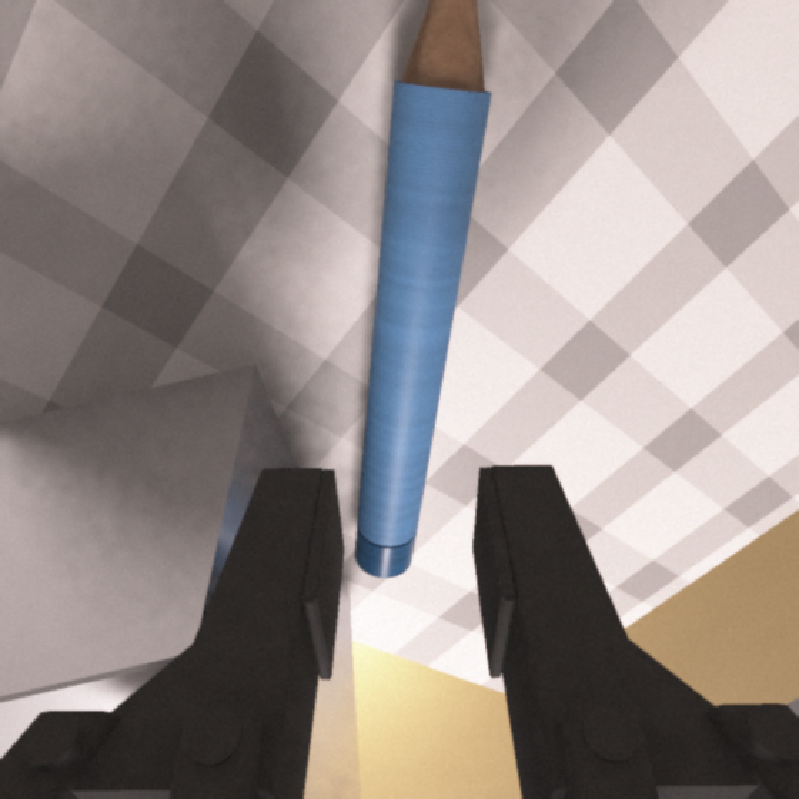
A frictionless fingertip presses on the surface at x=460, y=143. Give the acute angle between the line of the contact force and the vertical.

18 deg

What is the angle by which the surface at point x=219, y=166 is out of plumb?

90 deg

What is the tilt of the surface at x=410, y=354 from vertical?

81 deg

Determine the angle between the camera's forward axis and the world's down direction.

34 deg

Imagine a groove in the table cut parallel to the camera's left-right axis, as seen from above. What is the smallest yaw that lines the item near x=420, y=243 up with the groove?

84 deg

